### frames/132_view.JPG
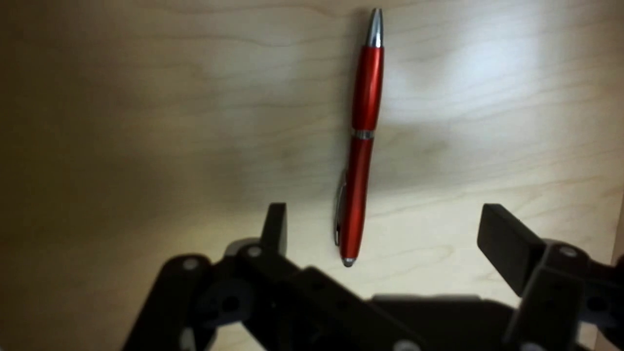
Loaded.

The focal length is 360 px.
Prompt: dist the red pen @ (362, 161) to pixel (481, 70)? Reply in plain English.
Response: The red pen @ (362, 161) and pixel (481, 70) are 2.8 inches apart.

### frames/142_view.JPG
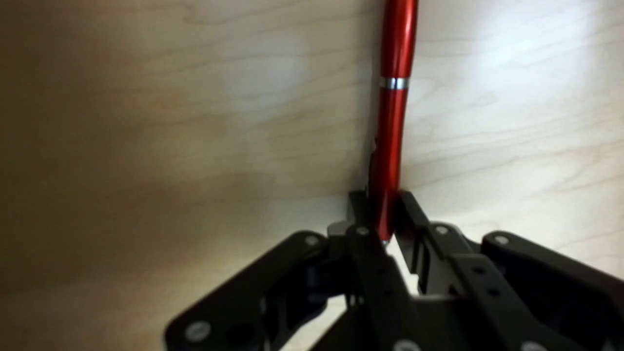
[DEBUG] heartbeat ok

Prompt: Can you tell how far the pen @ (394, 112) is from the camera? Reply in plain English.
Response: Looking through the camera, the pen @ (394, 112) is about 5.8 inches away.

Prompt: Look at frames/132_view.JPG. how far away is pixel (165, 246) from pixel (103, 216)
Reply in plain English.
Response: In the real scene, pixel (103, 216) and pixel (165, 246) are separated by 1.5 inches, point to point.

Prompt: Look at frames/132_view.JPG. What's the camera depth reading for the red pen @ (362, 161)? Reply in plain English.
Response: The red pen @ (362, 161) appears at a camera distance of 7.1 inches.

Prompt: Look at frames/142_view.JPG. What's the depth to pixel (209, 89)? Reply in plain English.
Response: The depth of pixel (209, 89) is 6.0 inches.

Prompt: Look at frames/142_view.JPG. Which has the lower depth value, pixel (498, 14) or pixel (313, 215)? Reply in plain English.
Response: Of the two, pixel (498, 14) and pixel (313, 215), the one nearest the camera is pixel (498, 14).

